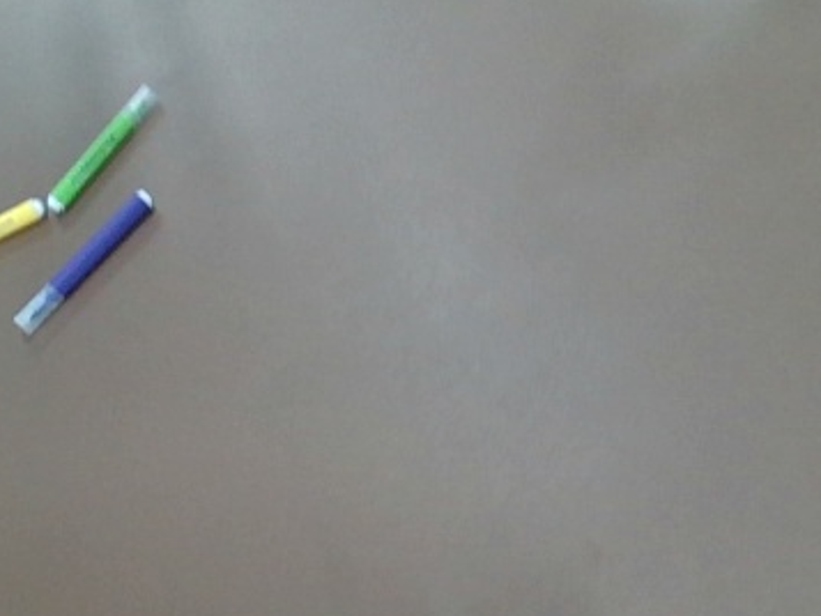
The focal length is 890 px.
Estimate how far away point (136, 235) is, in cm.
64.4
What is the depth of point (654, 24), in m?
0.577
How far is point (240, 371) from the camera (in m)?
0.530
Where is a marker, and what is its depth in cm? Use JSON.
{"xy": [129, 217], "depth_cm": 64.4}
